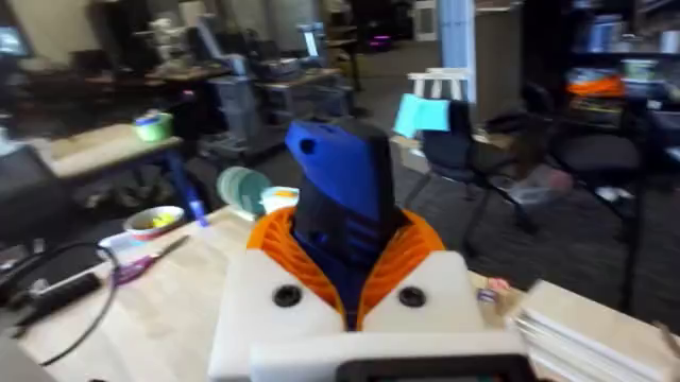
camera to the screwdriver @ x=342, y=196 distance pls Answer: Maybe 163 millimeters.
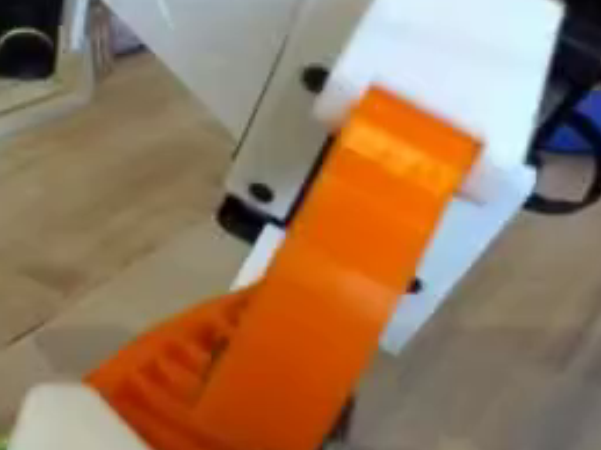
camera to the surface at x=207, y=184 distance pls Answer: Maybe 570 millimeters.
